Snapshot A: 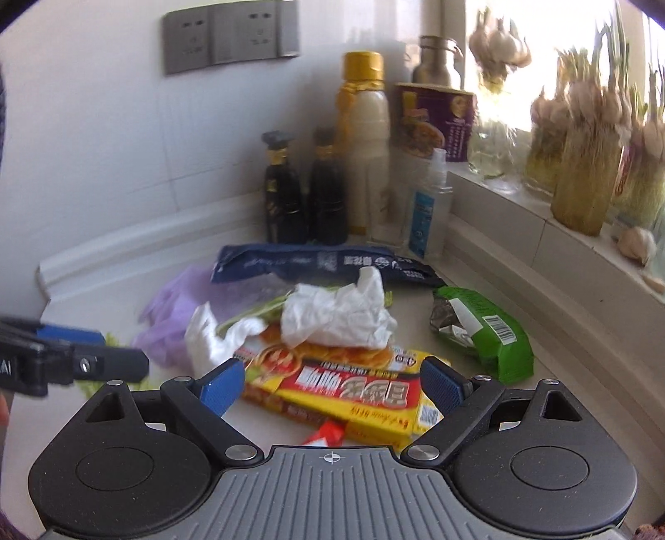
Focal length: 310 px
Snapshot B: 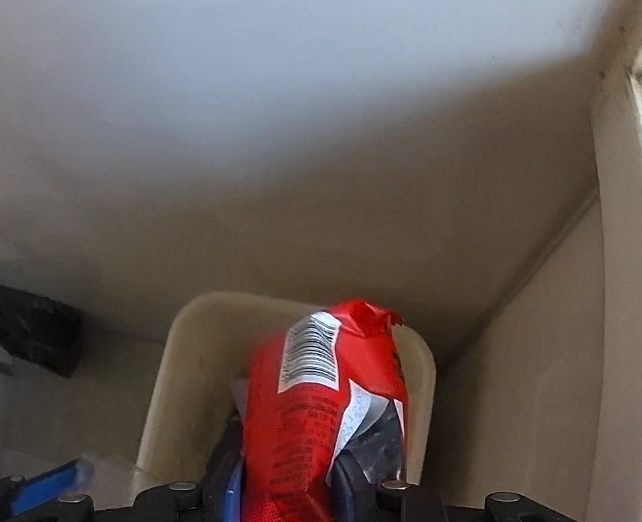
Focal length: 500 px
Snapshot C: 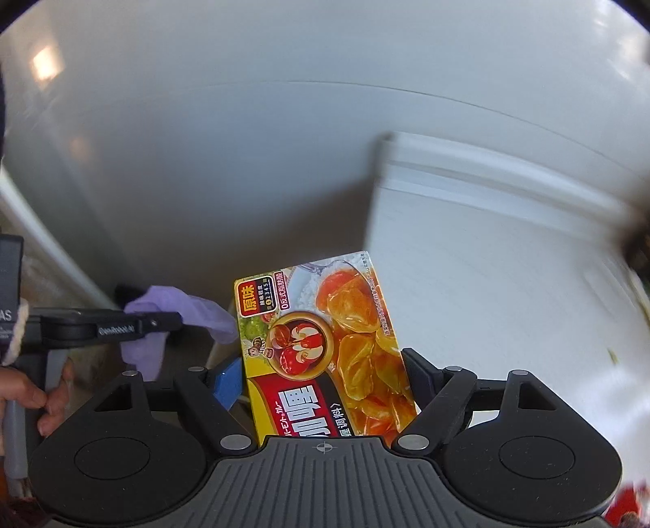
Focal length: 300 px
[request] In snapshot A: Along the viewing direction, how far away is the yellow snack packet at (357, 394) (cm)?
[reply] Estimated at 20.5 centimetres.
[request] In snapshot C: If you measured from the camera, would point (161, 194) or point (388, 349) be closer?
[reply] Point (388, 349) is nearer the lens.
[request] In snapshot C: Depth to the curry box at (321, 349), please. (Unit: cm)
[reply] Roughly 11.7 centimetres from the viewpoint.
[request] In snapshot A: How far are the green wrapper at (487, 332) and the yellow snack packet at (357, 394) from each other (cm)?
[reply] Best guess: 11.4 centimetres.
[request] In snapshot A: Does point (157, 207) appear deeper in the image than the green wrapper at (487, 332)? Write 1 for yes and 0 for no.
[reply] 1
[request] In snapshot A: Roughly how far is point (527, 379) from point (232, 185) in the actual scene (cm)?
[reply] I get 42.5 centimetres.
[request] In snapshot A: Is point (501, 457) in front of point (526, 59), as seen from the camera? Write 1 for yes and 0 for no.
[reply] 1
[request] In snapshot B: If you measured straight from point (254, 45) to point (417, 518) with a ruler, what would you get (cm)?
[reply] About 17.7 centimetres.
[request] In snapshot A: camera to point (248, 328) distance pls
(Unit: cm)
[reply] That's 22.8 centimetres.
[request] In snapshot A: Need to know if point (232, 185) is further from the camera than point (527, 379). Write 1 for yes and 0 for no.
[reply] 1
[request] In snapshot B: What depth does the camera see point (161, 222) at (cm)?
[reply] That's 35.9 centimetres.
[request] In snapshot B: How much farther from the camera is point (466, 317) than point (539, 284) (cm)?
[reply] It's 9.4 centimetres farther away.
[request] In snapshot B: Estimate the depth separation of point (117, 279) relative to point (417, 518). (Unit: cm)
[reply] Estimated 44.1 centimetres.
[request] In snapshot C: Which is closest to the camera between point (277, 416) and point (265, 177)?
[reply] It looks like point (277, 416) is nearer.
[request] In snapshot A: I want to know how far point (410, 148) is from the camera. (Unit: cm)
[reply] That's 40.8 centimetres.
